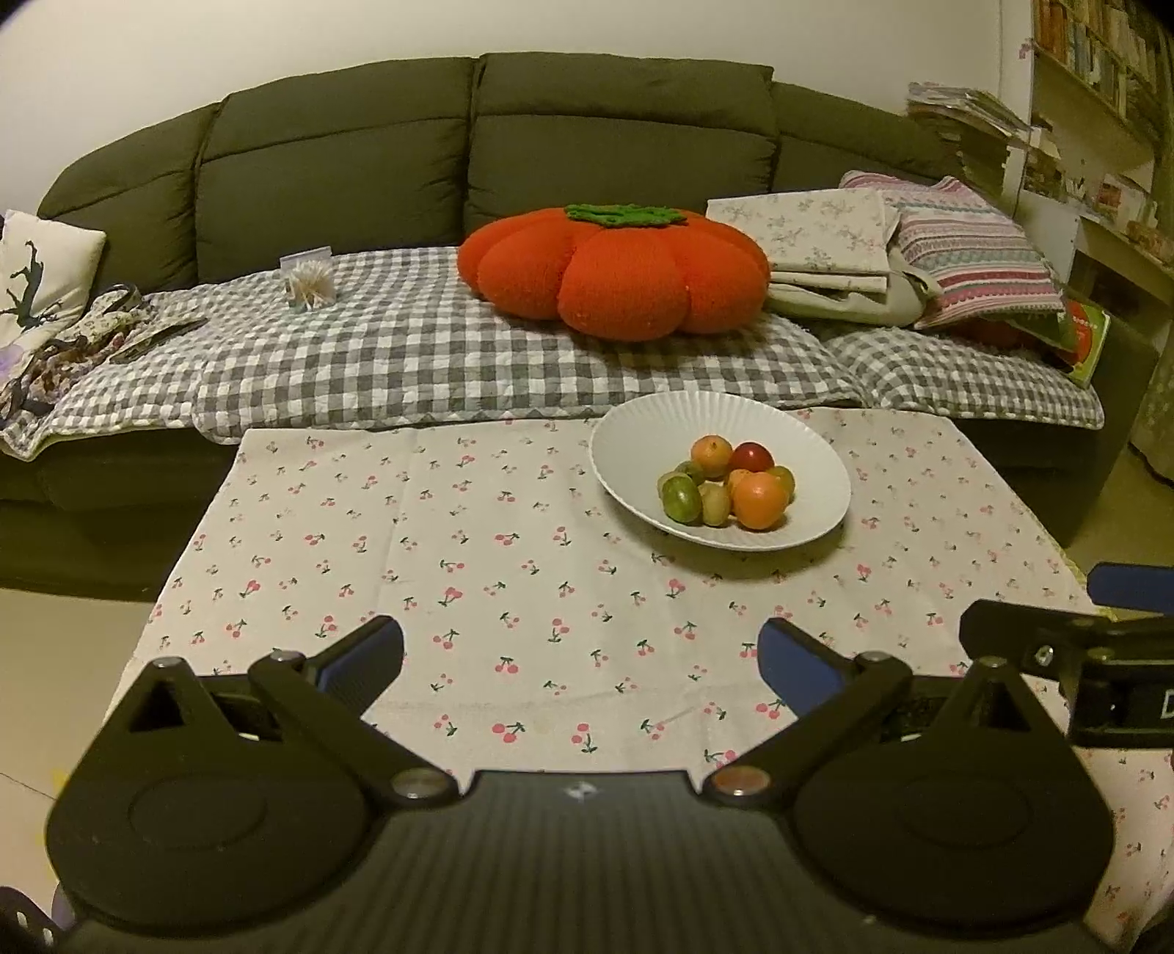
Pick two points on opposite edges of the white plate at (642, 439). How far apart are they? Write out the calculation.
Actual size ≈ 21.0 cm
Edge pixels: (593, 431), (847, 508)
Size in pixels = √((847 - 593)² + (508 - 431)²) = 265 px
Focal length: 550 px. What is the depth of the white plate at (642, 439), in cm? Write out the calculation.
Distance = focal length × actual size / size in pixels = 550 × 21.0 / 265 = 43.6 cm
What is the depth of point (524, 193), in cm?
88.3
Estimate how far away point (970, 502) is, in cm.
43.7
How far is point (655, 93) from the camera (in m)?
0.819
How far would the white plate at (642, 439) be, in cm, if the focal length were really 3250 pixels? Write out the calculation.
Distance = focal length × actual size / size in pixels = 3250 × 21.0 / 265 = 257.5 cm
